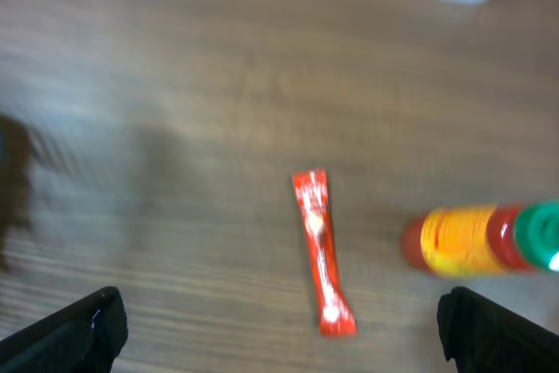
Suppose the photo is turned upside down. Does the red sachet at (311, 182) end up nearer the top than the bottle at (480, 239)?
no
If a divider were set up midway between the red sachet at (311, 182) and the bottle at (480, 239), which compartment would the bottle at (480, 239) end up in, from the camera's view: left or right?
right
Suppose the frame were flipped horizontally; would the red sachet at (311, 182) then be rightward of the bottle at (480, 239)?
yes
